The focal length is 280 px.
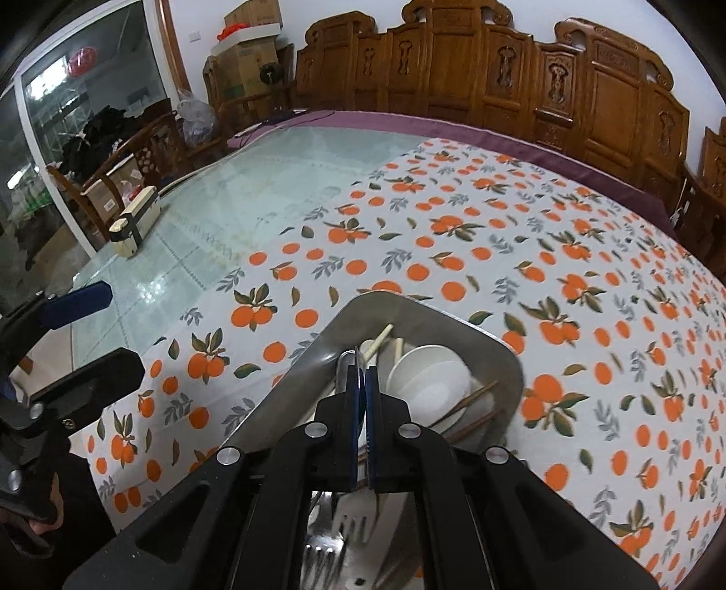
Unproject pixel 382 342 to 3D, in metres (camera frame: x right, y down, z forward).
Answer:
(0.017, 0.028, 0.216)

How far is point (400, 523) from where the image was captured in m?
0.13

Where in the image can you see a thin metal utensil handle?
[359,359]

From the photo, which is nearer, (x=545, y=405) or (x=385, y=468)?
(x=385, y=468)

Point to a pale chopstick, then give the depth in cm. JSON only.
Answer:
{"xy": [379, 341], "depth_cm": 20.5}

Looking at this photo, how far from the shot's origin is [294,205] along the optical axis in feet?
1.29

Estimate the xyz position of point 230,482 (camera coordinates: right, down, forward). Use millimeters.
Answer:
(-33, 44, 54)

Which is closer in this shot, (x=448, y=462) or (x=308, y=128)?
(x=448, y=462)

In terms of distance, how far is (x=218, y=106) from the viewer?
3.977 ft

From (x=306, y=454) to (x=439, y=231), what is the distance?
289 mm

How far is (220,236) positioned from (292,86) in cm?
169.9

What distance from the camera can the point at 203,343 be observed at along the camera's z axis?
0.24 meters

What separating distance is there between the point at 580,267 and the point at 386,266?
0.23 meters

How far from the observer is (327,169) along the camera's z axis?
0.46 m

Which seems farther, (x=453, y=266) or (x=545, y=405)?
(x=453, y=266)

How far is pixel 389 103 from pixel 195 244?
1.24 metres

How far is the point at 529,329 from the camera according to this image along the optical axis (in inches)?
8.32

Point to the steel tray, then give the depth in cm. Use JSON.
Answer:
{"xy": [504, 350], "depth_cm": 14.8}

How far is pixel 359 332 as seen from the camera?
0.20m

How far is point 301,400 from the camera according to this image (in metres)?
0.18
